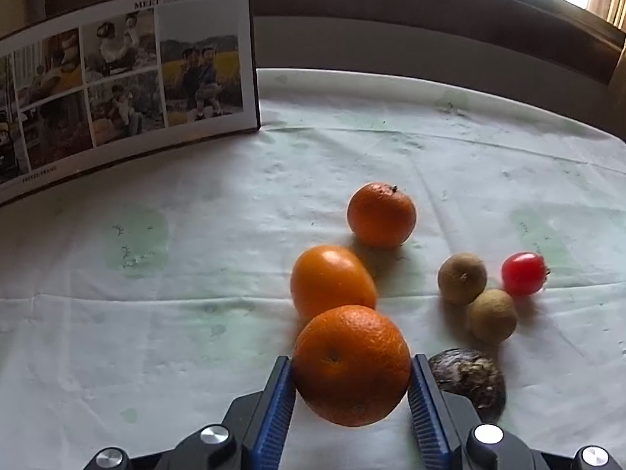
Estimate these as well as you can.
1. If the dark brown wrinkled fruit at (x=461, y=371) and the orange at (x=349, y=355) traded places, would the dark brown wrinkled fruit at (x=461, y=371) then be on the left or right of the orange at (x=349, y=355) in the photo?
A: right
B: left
B
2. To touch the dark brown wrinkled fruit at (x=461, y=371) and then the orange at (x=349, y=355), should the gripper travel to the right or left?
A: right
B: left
B
